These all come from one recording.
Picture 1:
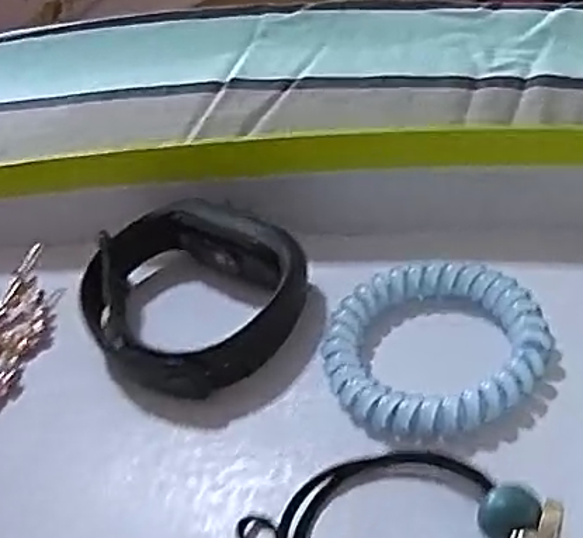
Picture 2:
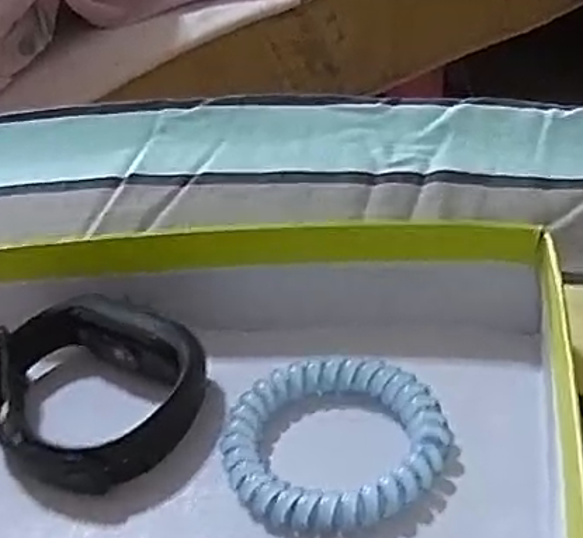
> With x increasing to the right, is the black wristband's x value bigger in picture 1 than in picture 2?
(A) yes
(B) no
A
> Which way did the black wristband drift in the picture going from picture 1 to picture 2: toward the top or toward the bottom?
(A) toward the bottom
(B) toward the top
A
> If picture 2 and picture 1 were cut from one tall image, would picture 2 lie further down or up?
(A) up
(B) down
A
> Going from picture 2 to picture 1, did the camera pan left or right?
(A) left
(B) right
A
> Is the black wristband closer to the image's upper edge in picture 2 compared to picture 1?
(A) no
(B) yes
A
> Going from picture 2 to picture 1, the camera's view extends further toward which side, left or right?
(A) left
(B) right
A
